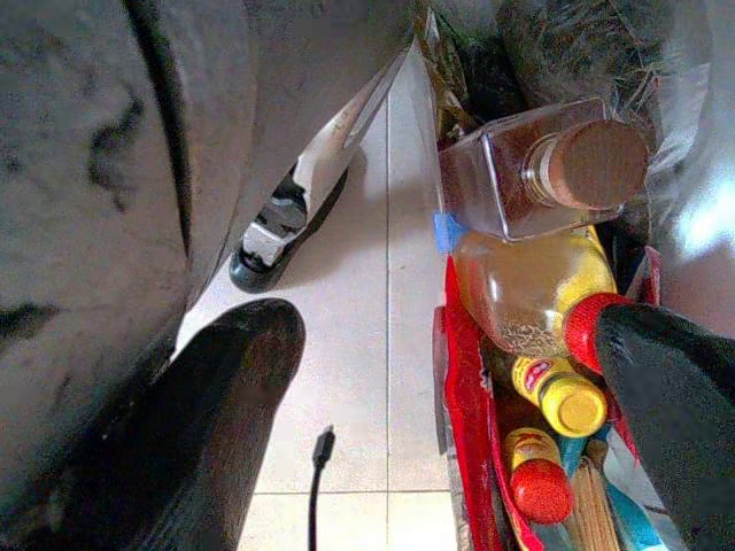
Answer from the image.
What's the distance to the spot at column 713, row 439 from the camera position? 69 millimetres
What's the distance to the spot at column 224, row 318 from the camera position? 81 millimetres
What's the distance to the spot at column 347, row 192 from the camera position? 605 millimetres
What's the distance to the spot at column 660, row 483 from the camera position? 82 millimetres
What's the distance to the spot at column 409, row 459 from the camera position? 679 millimetres
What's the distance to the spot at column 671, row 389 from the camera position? 76 millimetres
